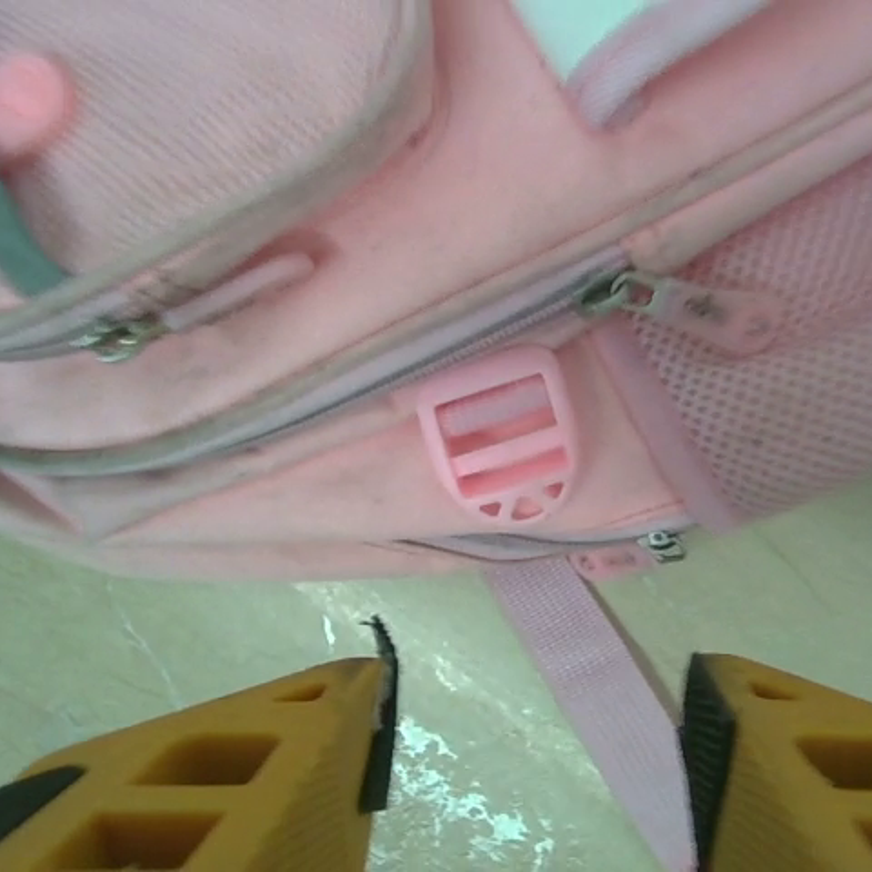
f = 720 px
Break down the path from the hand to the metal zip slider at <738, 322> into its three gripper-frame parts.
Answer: Estimate: 43 millimeters right, 24 millimeters up and 80 millimeters forward.
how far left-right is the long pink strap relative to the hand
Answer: I'd say 19 millimeters right.
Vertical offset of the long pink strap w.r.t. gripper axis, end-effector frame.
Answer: 91 millimeters down relative to the gripper axis.
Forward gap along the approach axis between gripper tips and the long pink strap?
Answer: 84 millimeters forward.
